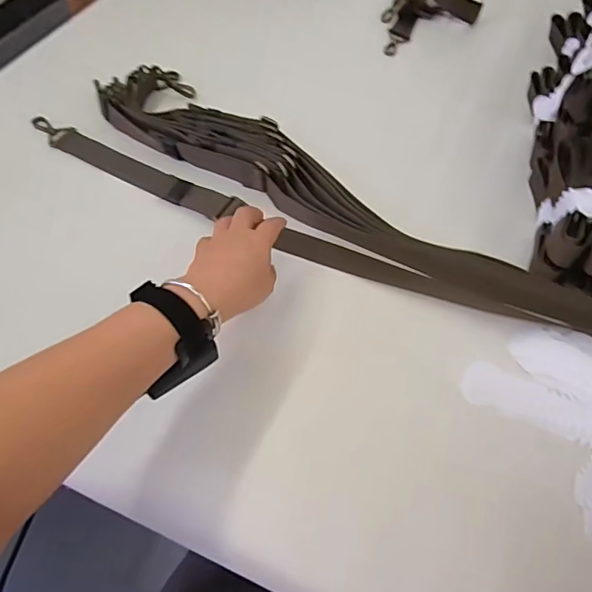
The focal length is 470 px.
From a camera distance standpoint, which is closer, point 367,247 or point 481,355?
point 481,355

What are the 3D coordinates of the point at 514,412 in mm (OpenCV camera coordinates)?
(224, 119, 462)

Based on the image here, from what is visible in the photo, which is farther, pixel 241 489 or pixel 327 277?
pixel 327 277

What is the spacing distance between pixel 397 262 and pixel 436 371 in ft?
0.485

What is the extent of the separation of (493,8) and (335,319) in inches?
28.40

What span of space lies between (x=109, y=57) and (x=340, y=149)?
0.395 metres

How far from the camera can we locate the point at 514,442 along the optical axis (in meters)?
0.449

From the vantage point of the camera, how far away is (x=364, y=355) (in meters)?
0.506

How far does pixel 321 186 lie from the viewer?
1.942 ft

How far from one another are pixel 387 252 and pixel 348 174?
0.375 feet

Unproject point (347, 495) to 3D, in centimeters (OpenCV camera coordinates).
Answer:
(5.3, 19.7, 46.5)

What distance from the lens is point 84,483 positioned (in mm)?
436

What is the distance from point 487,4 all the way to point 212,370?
86.1cm

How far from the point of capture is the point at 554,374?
1.568ft

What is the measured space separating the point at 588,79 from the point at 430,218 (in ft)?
0.902

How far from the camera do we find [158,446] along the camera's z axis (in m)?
0.456

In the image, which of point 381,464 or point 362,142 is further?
point 362,142

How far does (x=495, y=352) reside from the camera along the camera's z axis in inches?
19.64

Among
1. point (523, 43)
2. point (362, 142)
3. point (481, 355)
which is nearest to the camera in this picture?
point (481, 355)

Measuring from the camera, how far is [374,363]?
503 millimetres

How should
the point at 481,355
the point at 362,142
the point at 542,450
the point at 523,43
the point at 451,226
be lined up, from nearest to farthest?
1. the point at 542,450
2. the point at 481,355
3. the point at 451,226
4. the point at 362,142
5. the point at 523,43

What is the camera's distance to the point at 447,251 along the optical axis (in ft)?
1.837

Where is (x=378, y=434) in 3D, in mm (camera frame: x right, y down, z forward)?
(87, 143, 480)
